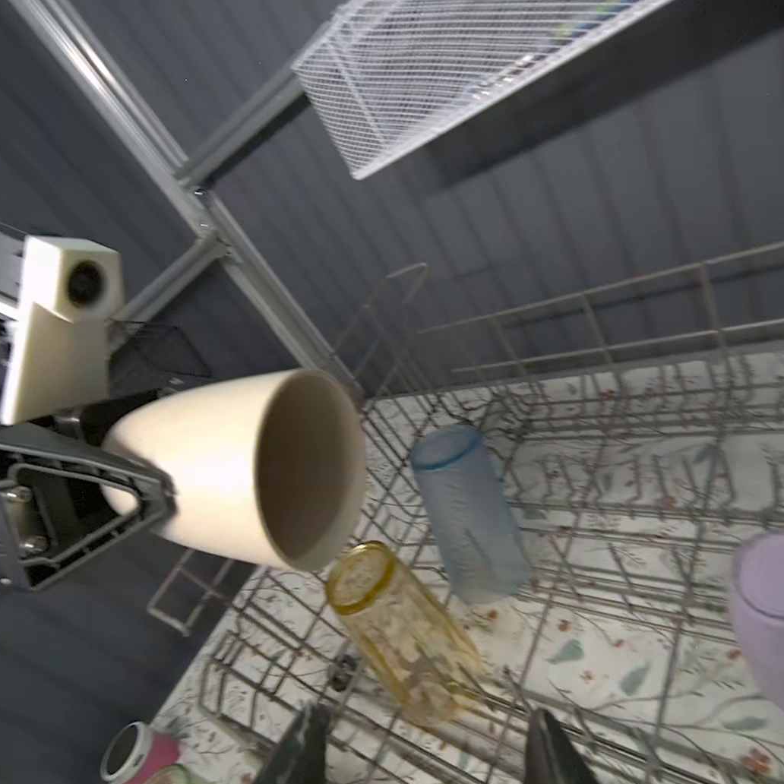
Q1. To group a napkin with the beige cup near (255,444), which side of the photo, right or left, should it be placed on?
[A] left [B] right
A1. A

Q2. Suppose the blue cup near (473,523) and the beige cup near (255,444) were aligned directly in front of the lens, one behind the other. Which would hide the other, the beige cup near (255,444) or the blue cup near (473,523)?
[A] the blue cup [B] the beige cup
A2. B

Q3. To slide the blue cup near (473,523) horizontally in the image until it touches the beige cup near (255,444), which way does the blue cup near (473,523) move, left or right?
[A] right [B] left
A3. B

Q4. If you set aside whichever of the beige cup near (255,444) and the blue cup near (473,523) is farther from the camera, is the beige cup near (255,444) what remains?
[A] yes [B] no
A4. A

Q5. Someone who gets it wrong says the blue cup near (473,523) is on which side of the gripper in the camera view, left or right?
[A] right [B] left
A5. B

